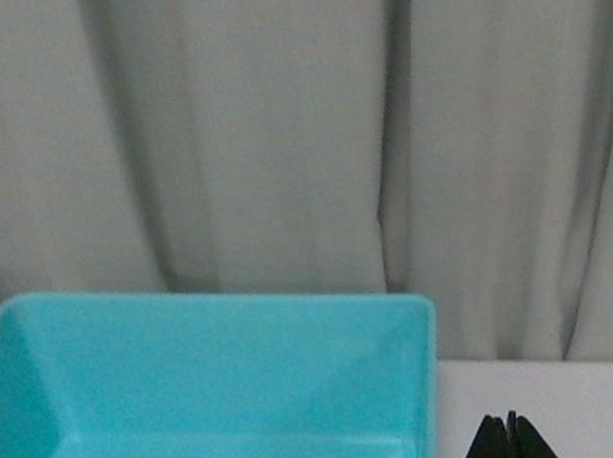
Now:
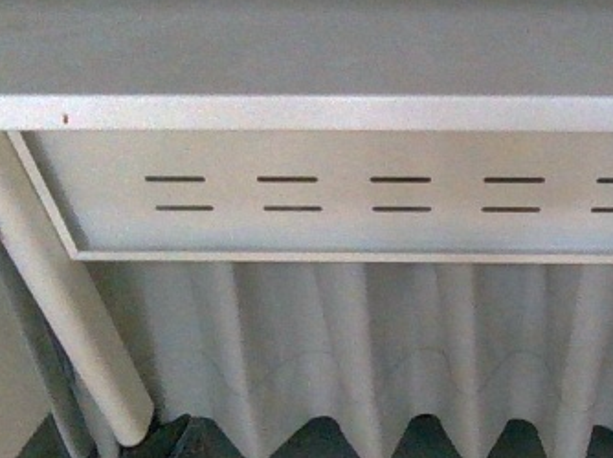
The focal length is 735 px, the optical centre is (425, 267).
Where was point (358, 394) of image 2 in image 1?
hidden
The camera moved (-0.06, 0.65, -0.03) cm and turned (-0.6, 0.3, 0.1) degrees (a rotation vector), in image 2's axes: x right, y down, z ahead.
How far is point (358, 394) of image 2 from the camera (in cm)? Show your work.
In image 1: hidden, so can't triangulate
Depth by eye: about 73.8 cm
